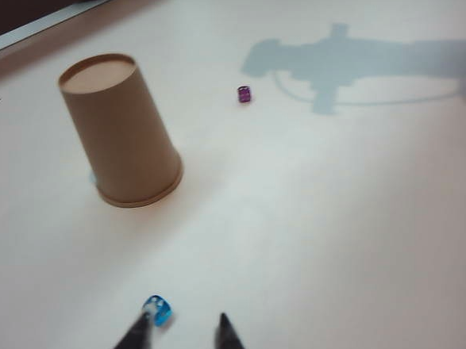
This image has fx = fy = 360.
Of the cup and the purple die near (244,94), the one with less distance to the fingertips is the cup.
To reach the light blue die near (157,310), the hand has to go left.
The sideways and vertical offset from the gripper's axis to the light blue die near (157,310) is 1.0 inches left and 3.1 inches down.
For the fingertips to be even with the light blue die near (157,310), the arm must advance 3.0 inches.
